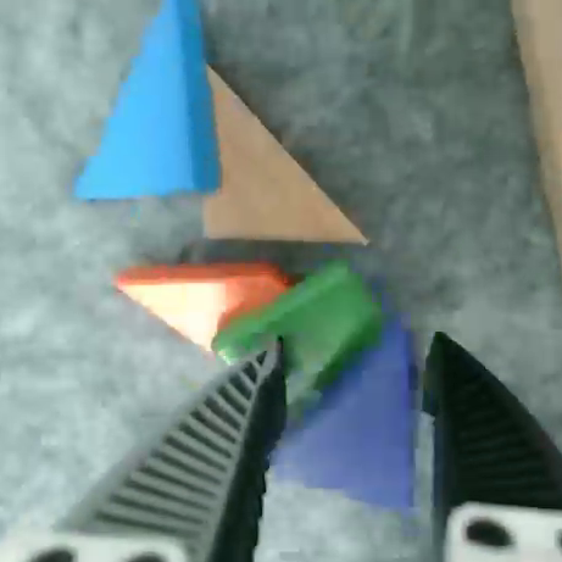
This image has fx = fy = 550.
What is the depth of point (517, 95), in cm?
11.7
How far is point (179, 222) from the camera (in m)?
0.13
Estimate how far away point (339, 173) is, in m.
0.12
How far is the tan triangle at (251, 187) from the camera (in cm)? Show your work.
True size ≈ 2.4 cm
Opposite edges: (204, 230), (288, 154)
Apparent size = √((288 − 204)² + (230 − 154)²) = 113 px
Distance = focal length × true size ÷ apparent size = 550 × 2.4 ÷ 113 = 11.7 cm
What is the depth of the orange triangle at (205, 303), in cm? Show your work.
True size ≈ 2.0 cm
Opposite edges: (204, 265), (207, 350)
Apparent size = √((207 − 204)² + (350 − 265)²) = 85 px
Distance = focal length × true size ÷ apparent size = 550 × 2.0 ÷ 85 = 12.9 cm
